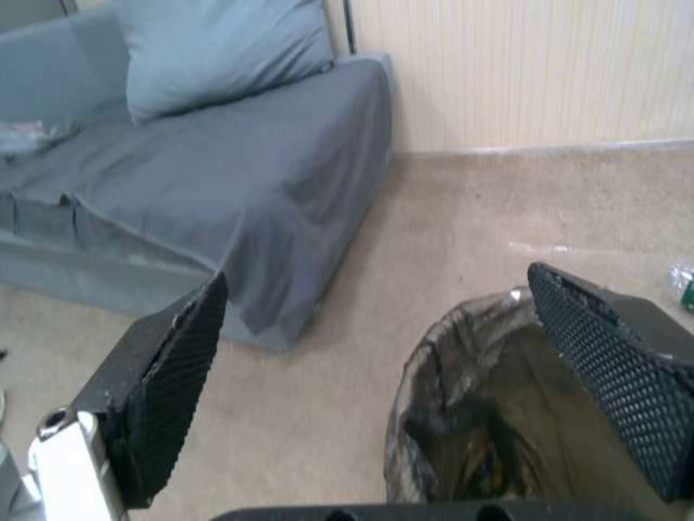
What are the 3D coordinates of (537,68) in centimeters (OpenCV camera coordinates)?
(57.4, -43.6, 102.5)

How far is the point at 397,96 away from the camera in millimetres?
1228

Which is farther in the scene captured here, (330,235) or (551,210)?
(551,210)

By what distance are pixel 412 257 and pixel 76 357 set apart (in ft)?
2.911

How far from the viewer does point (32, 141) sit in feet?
3.739

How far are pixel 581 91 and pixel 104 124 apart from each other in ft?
5.036

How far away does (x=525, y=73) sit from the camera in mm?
1042

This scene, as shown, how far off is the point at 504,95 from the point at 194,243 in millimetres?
980

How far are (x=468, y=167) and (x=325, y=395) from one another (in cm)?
78.4

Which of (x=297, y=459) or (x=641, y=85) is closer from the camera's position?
(x=297, y=459)

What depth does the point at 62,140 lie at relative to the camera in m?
1.166

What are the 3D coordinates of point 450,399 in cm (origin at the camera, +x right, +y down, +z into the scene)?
(11.0, 10.3, 36.1)

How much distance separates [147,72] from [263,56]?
0.370 m

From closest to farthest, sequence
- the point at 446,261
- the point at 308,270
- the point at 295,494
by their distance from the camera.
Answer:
1. the point at 295,494
2. the point at 308,270
3. the point at 446,261

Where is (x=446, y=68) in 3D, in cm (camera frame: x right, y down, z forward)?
(33.2, -47.5, 112.4)

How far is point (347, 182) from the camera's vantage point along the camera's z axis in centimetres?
83.0

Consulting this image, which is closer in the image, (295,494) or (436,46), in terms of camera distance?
(295,494)

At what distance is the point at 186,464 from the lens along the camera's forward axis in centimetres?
62.3

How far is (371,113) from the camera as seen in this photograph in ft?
3.175

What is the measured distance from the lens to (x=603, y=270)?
2.370ft

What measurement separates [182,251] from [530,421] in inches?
21.93

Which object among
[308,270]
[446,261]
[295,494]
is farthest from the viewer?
[446,261]

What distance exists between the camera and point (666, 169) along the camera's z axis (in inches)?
35.82
